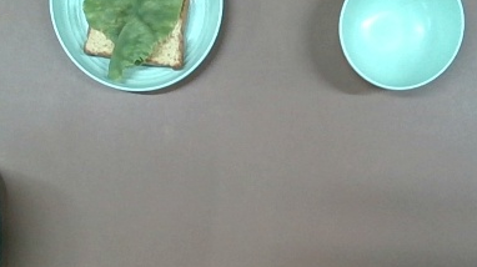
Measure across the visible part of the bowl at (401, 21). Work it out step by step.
Actual size: about 13.5 cm
Opposite edges: (340, 26), (463, 26)
Apparent size = 463 - 340 = 123 px
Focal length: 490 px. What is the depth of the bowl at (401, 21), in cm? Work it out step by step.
Distance from the camera = focal length * actual size / apparent size = 490 * 13.5 / 123 = 53.8 cm
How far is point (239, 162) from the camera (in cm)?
60.1
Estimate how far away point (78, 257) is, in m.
0.624
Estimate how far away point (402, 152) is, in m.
0.596
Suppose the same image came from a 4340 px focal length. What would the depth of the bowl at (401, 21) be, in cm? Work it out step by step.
Distance from the camera = focal length * actual size / apparent size = 4340 * 13.5 / 123 = 476.3 cm
